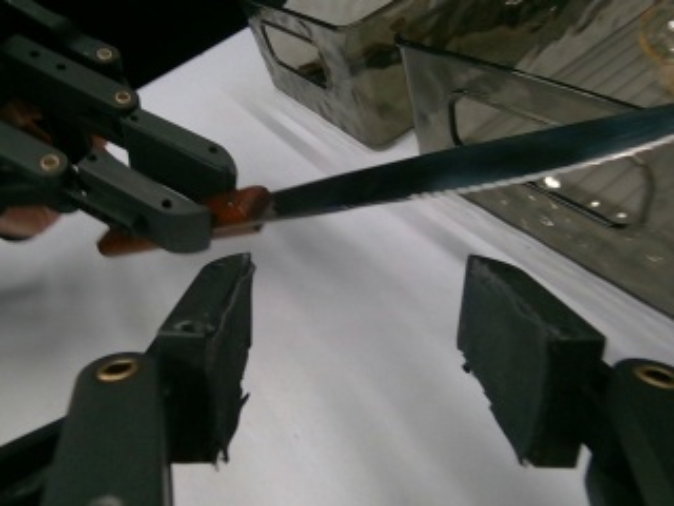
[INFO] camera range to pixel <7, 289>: 29.6 cm
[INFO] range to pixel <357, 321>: 20.2 cm
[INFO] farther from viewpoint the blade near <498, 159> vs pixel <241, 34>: Pixel <241, 34>
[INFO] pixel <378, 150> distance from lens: 27.7 cm
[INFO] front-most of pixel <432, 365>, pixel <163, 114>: Pixel <432, 365>
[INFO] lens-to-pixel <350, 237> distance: 23.6 cm
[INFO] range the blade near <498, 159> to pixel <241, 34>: 46.2 cm
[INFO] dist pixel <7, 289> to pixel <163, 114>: 19.6 cm
